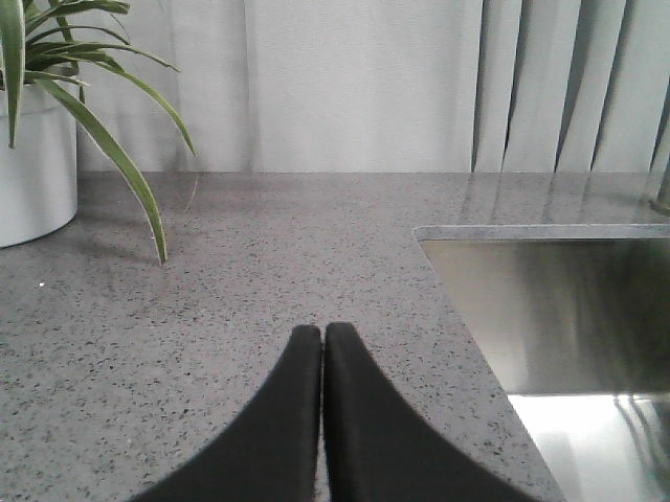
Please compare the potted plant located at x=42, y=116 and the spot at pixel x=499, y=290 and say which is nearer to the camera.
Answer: The potted plant located at x=42, y=116.
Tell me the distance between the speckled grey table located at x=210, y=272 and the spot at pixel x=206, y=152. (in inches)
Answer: My estimate is 11.1 in.
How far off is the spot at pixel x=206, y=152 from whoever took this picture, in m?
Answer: That's 0.653 m.
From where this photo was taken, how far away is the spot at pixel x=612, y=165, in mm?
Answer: It's roughly 676 mm from the lens.
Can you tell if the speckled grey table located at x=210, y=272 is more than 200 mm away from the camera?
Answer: Yes.
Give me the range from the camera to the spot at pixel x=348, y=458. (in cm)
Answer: Its depth is about 6.7 cm.
